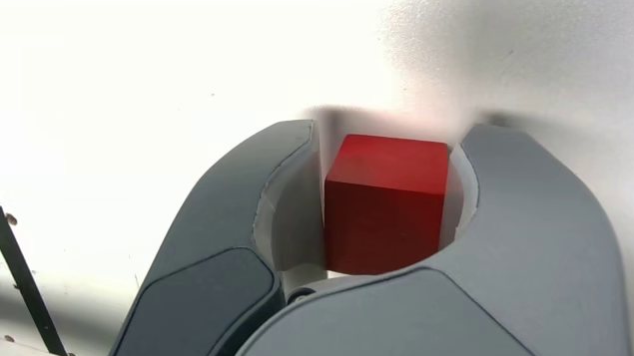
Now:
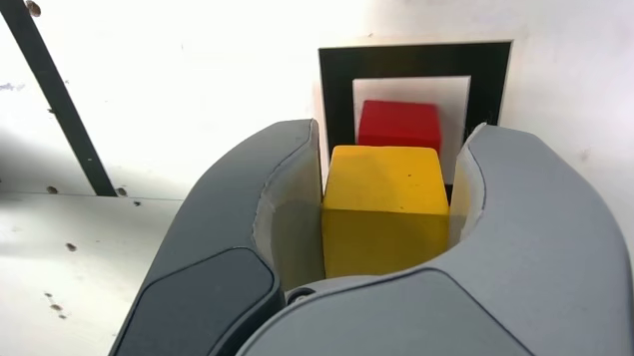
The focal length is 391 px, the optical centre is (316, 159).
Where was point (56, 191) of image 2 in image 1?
[12, 340]
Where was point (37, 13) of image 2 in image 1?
[13, 223]
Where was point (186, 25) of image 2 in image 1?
[139, 265]
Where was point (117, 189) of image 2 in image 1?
[68, 353]
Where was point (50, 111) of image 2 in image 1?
[15, 286]
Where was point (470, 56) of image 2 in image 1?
hidden
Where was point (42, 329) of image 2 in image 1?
out of view
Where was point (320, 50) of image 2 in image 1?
hidden
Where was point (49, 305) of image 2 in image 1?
out of view
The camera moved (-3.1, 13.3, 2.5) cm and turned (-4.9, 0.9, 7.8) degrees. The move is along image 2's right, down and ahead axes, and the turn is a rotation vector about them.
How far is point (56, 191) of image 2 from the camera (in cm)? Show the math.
Same point in image 1: (12, 340)
Lens distortion: small
Corrected for the turn = (12, 340) rotated by (4.9, -0.9, -7.8) degrees = (39, 341)
Shift in y = 341 − 191 = 150 px
Pixels from centre = 341 − 159 = 182 px
Depth = (focal length × move down − pixels from centre × move ahead) / shift = (391 × 13.3 − 182 × 2.5) / 150 = (5200.3 − 455) / 150 = 4745.3 / 150 = 31.6 cm
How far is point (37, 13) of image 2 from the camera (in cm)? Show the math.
Same point in image 1: (13, 223)
Lens distortion: small
Corrected for the turn = (13, 223) rotated by (4.9, -0.9, -7.8) degrees = (17, 230)
Shift in y = 230 − 13 = 217 px
Pixels from centre = 230 − 159 = 71 px
Depth = (focal length × move down − pixels from centre × move ahead) / shift = (391 × 13.3 − 71 × 2.5) / 217 = (5200.3 − 177.5) / 217 = 5022.8 / 217 = 23.1 cm
